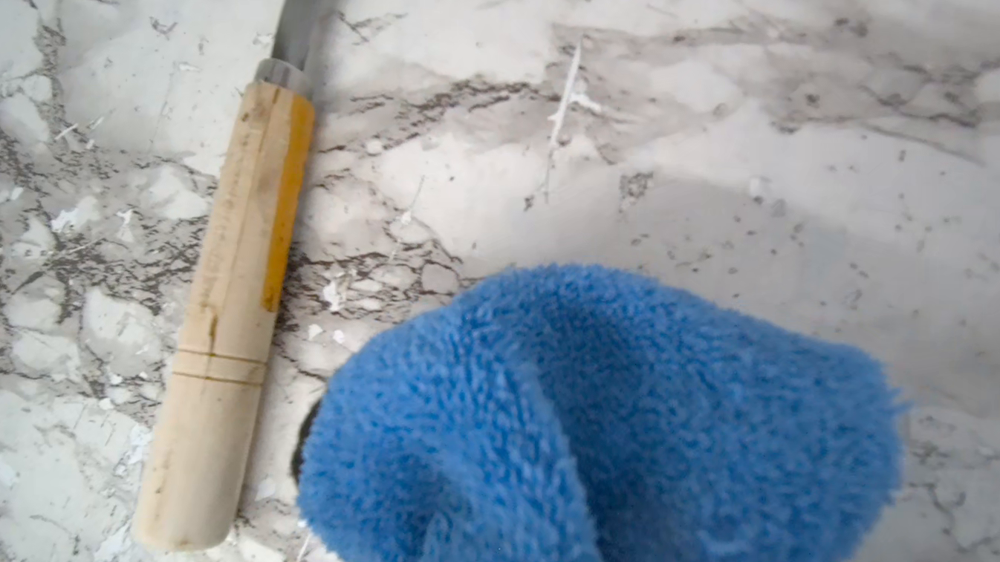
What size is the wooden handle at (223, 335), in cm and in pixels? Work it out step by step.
Physical size ≈ 12.5 cm
Endpoints: (178, 549), (277, 86)
Apparent size = √((277 − 178)² + (549 − 86)²) = 473 px
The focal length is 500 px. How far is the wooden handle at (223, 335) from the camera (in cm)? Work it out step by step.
Depth = focal length × physical size ÷ apparent size = 500 × 12.5 ÷ 473 = 13.2 cm
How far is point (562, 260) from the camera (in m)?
0.141
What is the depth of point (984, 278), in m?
0.117
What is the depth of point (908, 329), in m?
0.119
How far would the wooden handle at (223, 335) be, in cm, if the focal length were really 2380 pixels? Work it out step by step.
Depth = focal length × physical size ÷ apparent size = 2380 × 12.5 ÷ 473 = 62.9 cm
